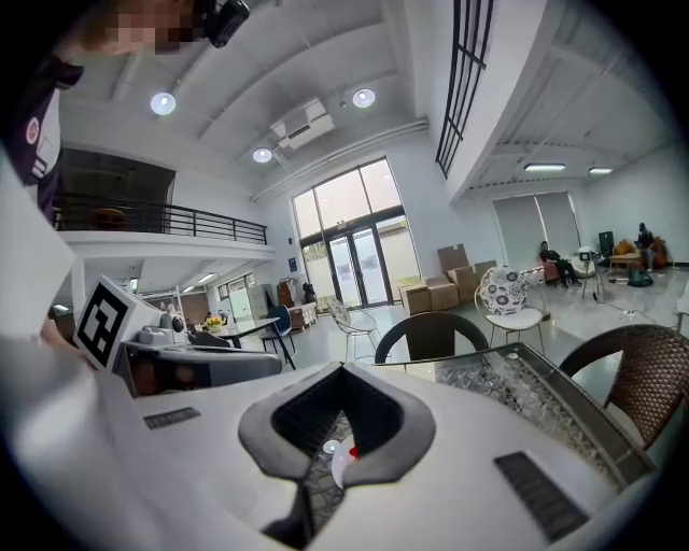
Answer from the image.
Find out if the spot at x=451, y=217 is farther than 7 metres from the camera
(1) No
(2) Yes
1
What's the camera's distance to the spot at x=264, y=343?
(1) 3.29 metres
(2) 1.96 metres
2
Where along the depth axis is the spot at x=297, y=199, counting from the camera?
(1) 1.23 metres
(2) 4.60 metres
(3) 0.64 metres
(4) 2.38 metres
2
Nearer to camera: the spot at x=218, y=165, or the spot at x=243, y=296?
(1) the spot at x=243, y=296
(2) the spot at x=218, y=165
2
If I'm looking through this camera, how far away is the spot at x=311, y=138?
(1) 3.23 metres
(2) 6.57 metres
1
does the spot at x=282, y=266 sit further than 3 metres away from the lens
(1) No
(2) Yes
2
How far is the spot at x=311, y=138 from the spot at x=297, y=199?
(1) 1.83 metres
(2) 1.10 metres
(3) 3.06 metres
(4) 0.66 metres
1
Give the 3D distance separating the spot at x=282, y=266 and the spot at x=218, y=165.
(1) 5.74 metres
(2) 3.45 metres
2
